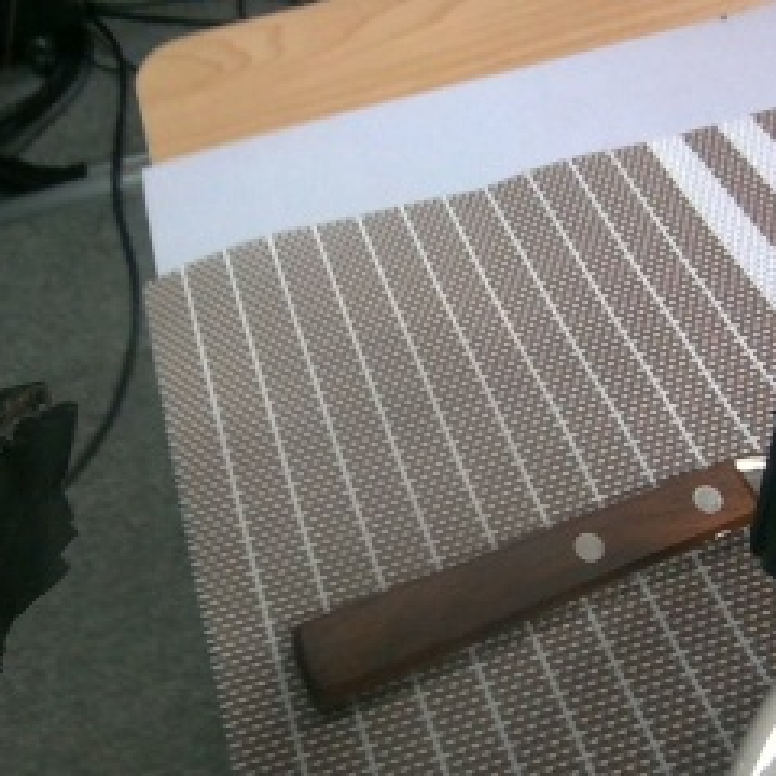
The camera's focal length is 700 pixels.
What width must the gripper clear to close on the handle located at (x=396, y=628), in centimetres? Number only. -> 1.3
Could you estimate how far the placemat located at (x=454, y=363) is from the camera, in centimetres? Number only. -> 16.9
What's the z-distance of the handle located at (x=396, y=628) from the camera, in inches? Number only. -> 5.3
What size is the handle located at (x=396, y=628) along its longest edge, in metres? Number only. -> 0.098
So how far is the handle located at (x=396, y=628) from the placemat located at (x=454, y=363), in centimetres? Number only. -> 6.5
